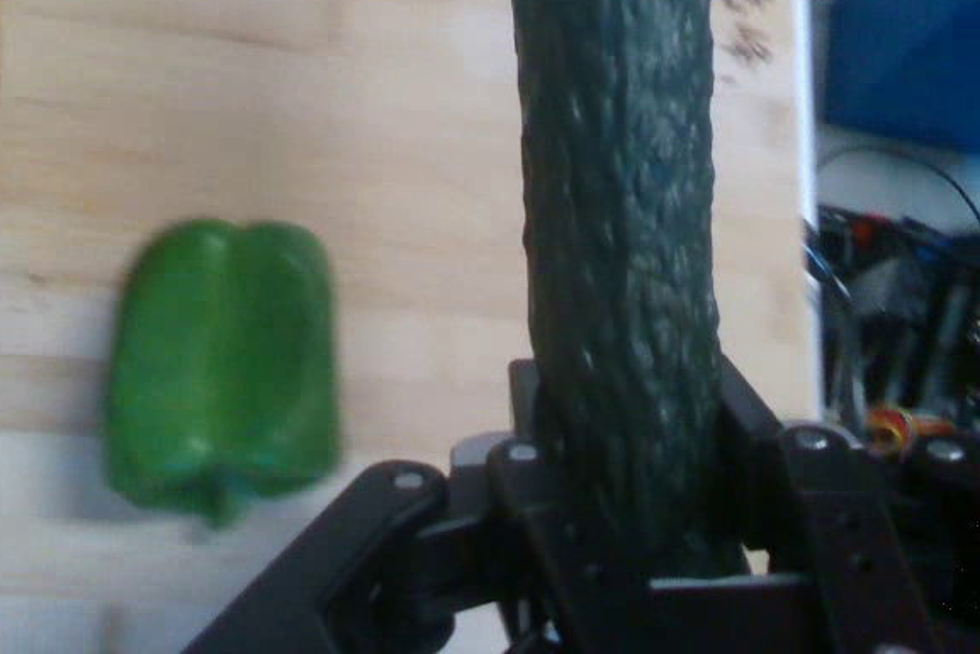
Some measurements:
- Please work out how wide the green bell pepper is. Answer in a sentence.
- The real width of the green bell pepper is roughly 0.060 m.
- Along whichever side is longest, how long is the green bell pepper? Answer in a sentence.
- The span of the green bell pepper along its longest direction is 0.087 m.
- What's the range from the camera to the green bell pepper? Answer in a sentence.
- The estimated depth of the green bell pepper from the camera is 0.275 m.
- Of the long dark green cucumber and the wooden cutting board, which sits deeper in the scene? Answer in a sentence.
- Between the long dark green cucumber and the wooden cutting board, the more distant from the lens is the wooden cutting board.
